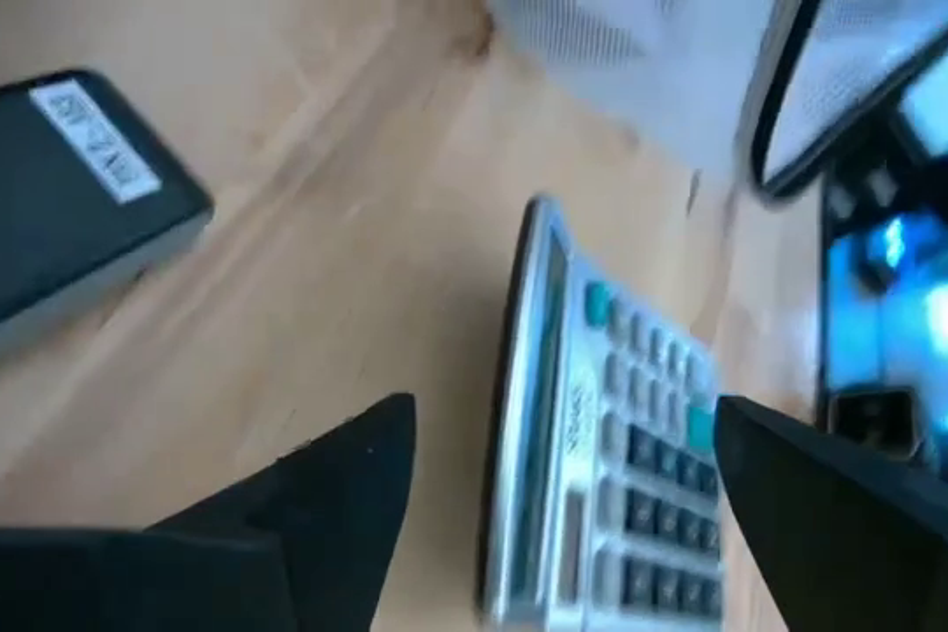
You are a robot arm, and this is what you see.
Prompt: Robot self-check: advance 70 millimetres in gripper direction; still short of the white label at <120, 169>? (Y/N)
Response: N

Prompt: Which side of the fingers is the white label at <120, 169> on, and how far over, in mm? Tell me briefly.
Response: Best guess: 93 millimetres to the left.

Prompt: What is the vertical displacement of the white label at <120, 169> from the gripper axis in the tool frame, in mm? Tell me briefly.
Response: It's 45 millimetres up.

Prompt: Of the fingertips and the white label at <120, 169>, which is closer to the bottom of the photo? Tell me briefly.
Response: The fingertips are closer to the bottom edge than the white label at <120, 169>.

